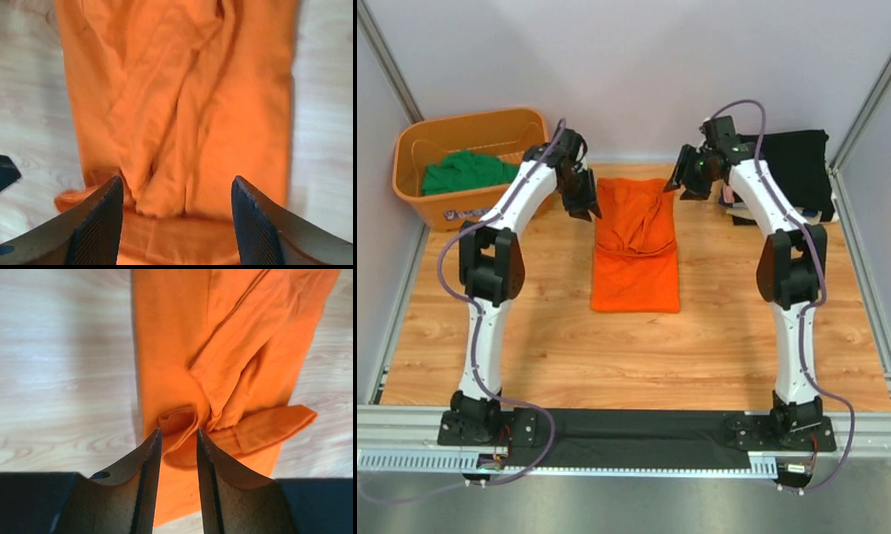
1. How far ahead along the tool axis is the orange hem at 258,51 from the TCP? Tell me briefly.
Looks like 101 mm.
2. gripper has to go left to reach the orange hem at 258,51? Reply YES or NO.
NO
